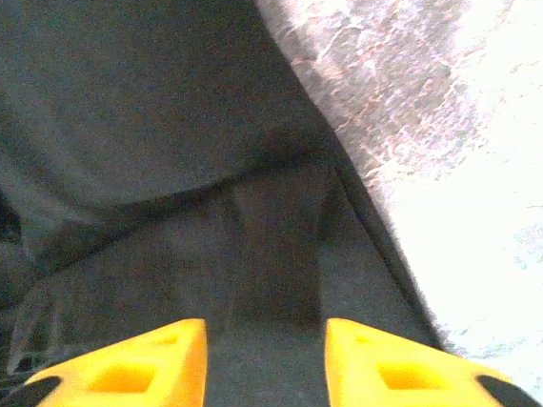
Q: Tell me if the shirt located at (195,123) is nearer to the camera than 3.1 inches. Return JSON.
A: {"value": false}
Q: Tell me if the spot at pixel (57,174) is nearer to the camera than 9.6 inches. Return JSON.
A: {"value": true}
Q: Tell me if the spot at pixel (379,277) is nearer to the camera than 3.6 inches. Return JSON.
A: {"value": false}
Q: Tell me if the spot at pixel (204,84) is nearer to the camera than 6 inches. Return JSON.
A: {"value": true}
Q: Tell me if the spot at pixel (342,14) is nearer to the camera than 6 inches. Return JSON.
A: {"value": true}
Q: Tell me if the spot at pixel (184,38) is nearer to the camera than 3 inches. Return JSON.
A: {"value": false}
